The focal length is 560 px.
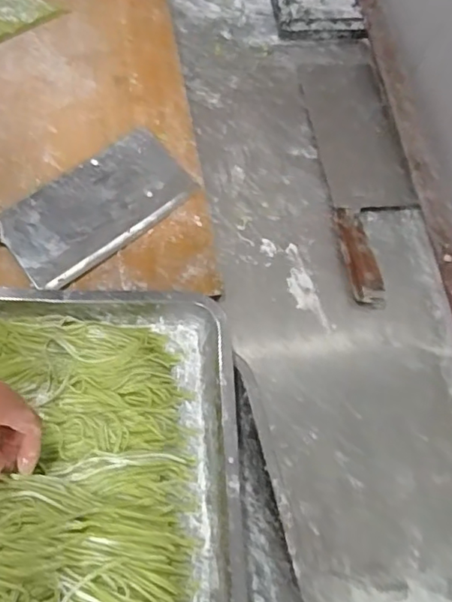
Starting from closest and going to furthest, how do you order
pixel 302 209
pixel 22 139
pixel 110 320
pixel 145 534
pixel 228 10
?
pixel 145 534, pixel 110 320, pixel 22 139, pixel 302 209, pixel 228 10

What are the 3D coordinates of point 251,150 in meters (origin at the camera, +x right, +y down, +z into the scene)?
(0.028, -0.202, 0.743)

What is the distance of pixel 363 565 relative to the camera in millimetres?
619

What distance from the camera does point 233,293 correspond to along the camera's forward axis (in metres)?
0.679

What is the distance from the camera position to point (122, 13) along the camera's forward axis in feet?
2.459

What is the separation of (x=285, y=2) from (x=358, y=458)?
621 millimetres

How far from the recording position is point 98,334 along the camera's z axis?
547 mm

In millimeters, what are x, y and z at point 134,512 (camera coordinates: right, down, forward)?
(-86, 184, 515)

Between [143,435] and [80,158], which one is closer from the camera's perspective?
[143,435]

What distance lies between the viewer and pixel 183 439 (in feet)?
1.831

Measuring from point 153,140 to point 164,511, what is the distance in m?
0.420

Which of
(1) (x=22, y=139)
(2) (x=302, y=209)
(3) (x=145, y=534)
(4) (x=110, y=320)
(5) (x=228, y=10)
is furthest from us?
(5) (x=228, y=10)

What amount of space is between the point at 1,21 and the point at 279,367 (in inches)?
22.86

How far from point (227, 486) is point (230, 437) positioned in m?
0.041

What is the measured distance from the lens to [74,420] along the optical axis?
0.521 m

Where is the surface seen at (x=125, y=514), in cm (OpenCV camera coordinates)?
(-9.4, 18.6, 51.2)

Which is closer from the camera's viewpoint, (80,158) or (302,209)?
(80,158)

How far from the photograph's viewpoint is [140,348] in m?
0.555

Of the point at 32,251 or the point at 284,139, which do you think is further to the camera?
the point at 284,139

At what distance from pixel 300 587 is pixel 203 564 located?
0.295 ft

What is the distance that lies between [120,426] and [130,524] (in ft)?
0.267

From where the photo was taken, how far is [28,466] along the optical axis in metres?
0.472

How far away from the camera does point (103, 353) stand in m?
0.540
